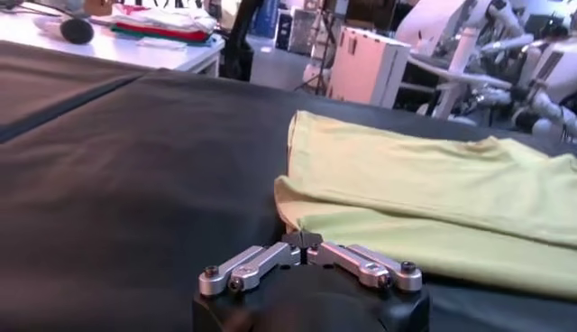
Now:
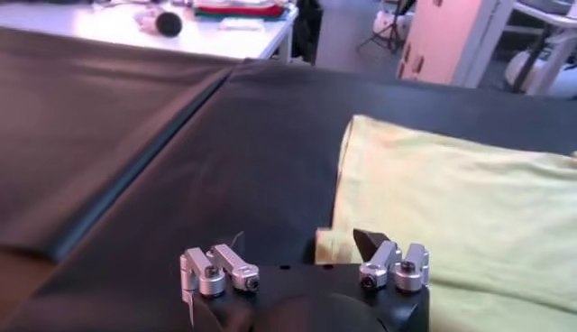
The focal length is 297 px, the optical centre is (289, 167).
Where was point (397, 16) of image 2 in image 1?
[322, 69]
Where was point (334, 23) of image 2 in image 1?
[266, 71]
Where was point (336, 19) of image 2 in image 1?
[269, 68]
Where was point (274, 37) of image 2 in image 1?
[197, 57]
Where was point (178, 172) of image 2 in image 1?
[49, 152]
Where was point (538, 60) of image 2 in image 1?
[435, 109]
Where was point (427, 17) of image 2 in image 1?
[344, 64]
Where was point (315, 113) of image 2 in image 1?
[225, 112]
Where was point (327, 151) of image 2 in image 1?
[233, 141]
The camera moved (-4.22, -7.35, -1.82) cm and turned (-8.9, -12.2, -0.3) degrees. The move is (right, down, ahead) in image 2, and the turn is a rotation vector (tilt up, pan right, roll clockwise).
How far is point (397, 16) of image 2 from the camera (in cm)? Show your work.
In image 1: (322, 69)
Lens distortion: small
With the camera's turn undone = (322, 69) rotated by (8.9, 12.2, 0.3) degrees = (394, 8)
Parallax in y = 8 - 16 = -8 px, too small to triangulate
Estimated depth ≈ 340.4 cm
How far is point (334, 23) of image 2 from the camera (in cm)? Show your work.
In image 1: (266, 71)
Lens distortion: small
With the camera's turn undone = (266, 71) rotated by (8.9, 12.2, 0.3) degrees = (331, 16)
Parallax in y = 16 - 23 = -7 px, too small to triangulate
Estimated depth ≈ 388.7 cm
